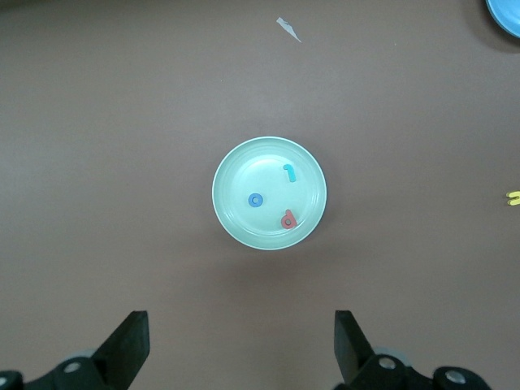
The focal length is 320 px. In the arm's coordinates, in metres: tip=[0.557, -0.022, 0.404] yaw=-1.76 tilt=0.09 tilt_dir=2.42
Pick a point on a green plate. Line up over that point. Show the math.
Green plate: pixel (244, 175)
Going straight down, the gripper lands at: (267, 196)
Offset right in the image ≈ -0.041 m
Offset up in the image ≈ 0.038 m
Image right, in the arm's axes = (cos(yaw), sin(yaw)) = (cos(-1.76), sin(-1.76)) = (-0.188, -0.982)
Image up, in the arm's axes = (-sin(yaw), cos(yaw)) = (0.982, -0.188)
Move = offset right × image right + offset up × image up = -0.041 × (-0.188, -0.982) + 0.038 × (0.982, -0.188) = (0.045, 0.033) m
New position = tip + move = (0.557, -0.022) + (0.045, 0.033) = (0.602, 0.011) m
Distance to move = √(0.045² + 0.033²) = 0.056 m
Lined up before the move (within 0.02 m)? 0.056 ≥ 0.02, so no
